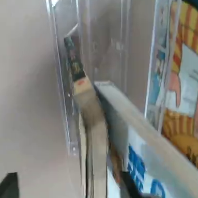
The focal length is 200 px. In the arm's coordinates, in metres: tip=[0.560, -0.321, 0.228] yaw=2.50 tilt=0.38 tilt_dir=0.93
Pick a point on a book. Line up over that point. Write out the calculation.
Book: at (91, 136)
Going straight down, the gripper lands at: (76, 76)
Offset right in the image ~ 0.016 m
Offset up in the image ~ 0.031 m (measured in the arm's xy plane; from this camera angle, the point appears below the landing spot)
Image right, in the arm's axes = (cos(yaw), sin(yaw)) = (cos(2.50), sin(2.50)) = (-0.801, 0.598)
Image up, in the arm's axes = (-sin(yaw), cos(yaw)) = (-0.598, -0.801)
Move = offset right * image right + offset up * image up = 0.016 * (-0.801, 0.598) + 0.031 * (-0.598, -0.801) = (-0.031, -0.015) m
New position = tip + move = (0.560, -0.321) + (-0.031, -0.015) = (0.529, -0.336) m
Length of the move = sqrt((-0.031)**2 + (-0.015)**2) = 0.034 m
Lined up before the move (within 0.02 m)? 0.034 >= 0.02, so no
